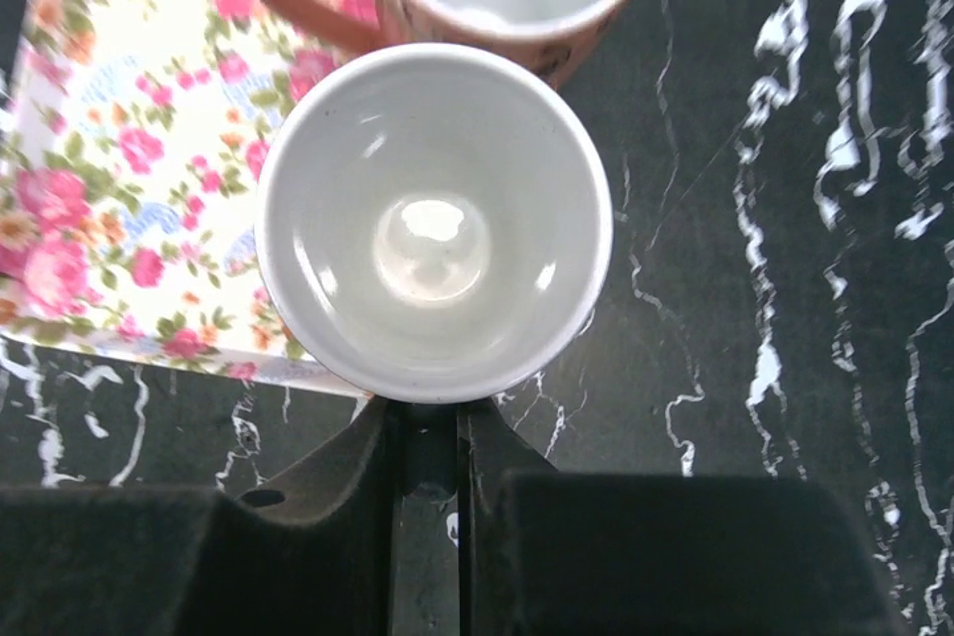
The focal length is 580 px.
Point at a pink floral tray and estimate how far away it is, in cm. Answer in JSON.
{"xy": [158, 85], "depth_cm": 24.1}
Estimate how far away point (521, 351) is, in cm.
11.6
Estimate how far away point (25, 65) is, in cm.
22.8
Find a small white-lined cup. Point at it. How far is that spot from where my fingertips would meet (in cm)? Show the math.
Where the fingertips would meet: pixel (431, 392), depth ≈ 14.9 cm
Small white-lined cup: pixel (435, 224), depth ≈ 14.4 cm
Forward = object depth - fingertip depth = 14.4 - 14.9 = -0.5 cm
Right of the fingertips ≈ 0.1 cm
Down from the fingertips ≈ -4.2 cm
Distance = √(forward² + right² + down²) = √((-0.5)² + 0.1² + (-4.2)²) = 4.2 cm
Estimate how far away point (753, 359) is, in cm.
25.3
